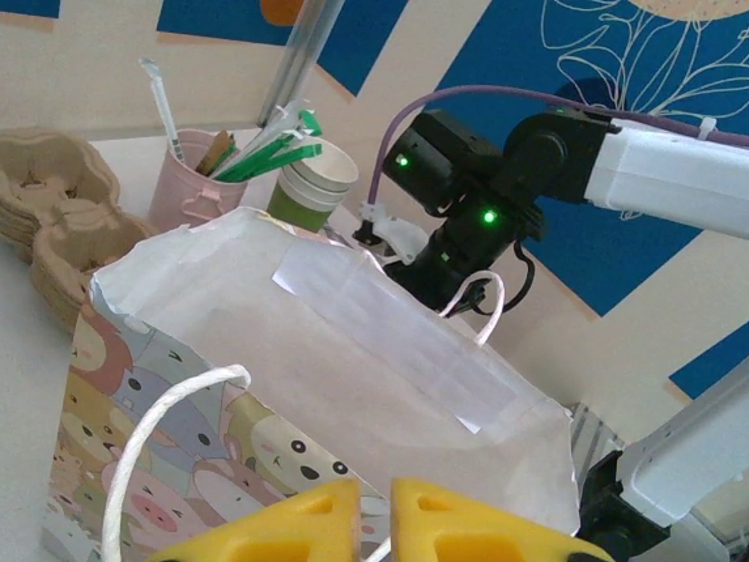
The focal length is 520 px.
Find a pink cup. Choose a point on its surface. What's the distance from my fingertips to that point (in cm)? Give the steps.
Where the fingertips would meet: pixel (375, 504), depth ~ 9.4 cm
Pink cup: pixel (192, 199), depth ~ 53.1 cm
Ahead = object depth - fingertip depth = 53.1 - 9.4 = 43.7 cm
Right of the fingertips ~ -18.2 cm
Down from the fingertips ~ -15.3 cm
Straight-line distance = sqrt(ahead**2 + right**2 + down**2) = sqrt(43.7**2 + (-18.2)**2 + (-15.3)**2) = 49.7 cm
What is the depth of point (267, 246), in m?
0.282
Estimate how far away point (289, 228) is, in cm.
27.4
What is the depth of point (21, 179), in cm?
47.8
